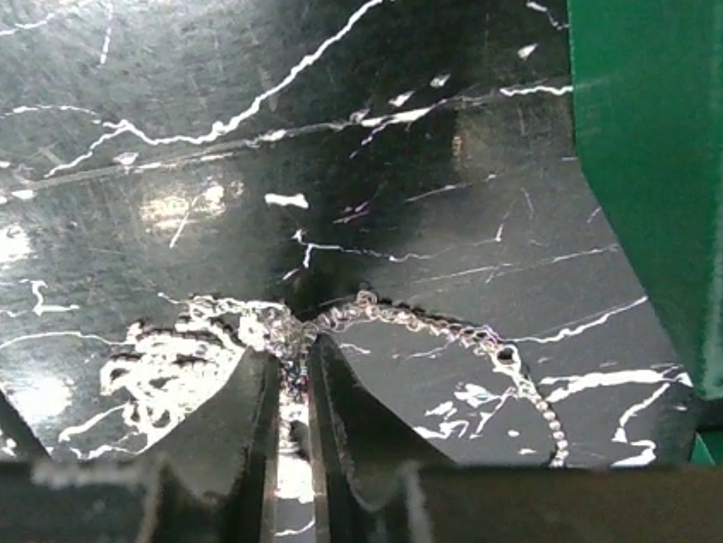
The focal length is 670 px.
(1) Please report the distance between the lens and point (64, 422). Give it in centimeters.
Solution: 17.7
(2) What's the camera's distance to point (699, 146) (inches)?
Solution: 2.6
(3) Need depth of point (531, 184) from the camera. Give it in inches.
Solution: 5.2
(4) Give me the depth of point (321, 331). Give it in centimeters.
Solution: 15.5
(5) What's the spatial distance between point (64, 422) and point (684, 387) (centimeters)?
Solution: 15.8
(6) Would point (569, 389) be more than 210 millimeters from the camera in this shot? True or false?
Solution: False.
